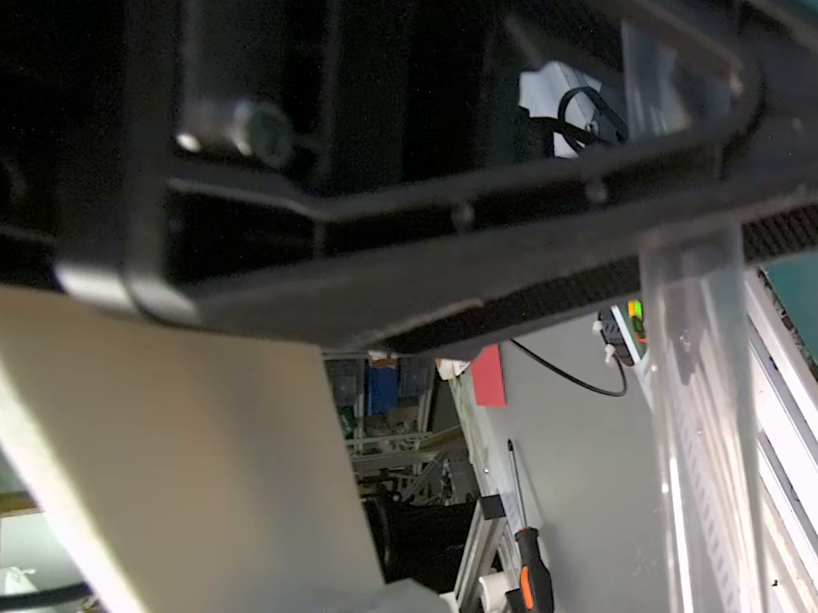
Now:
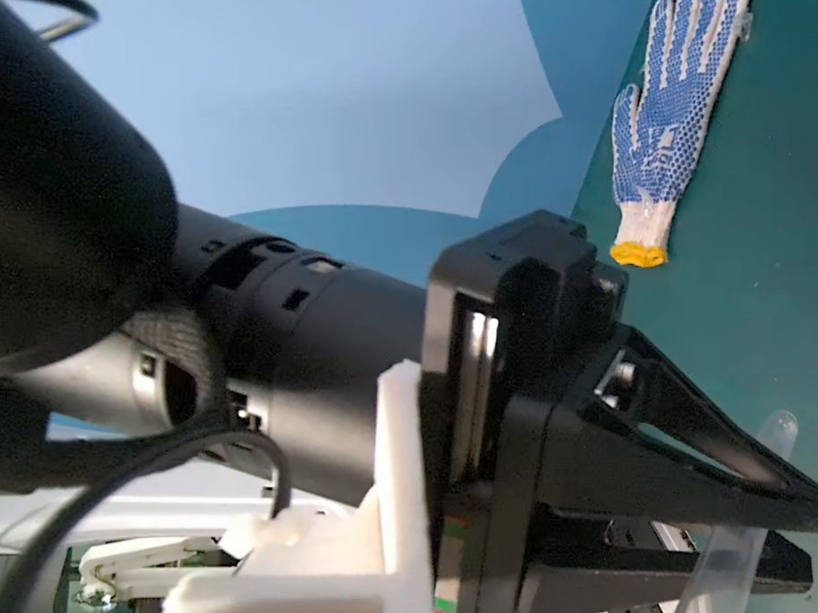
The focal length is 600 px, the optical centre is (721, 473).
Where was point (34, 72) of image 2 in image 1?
moved
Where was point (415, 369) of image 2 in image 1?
out of view
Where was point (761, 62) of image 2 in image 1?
out of view
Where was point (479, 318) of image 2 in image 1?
out of view
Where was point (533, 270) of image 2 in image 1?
moved
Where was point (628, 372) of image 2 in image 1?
out of view
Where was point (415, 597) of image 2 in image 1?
moved
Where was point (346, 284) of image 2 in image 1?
out of view
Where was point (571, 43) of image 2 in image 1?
out of view
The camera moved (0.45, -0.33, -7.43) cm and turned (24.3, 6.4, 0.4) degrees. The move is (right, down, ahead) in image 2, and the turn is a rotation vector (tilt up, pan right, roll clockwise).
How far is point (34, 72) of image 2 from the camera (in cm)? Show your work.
Match in image 1: it moved, so can't triangulate
Estimated depth ≈ 9.9 cm
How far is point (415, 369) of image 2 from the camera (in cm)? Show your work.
Match in image 1: out of view, so can't triangulate
Estimated depth ≈ 12.5 cm
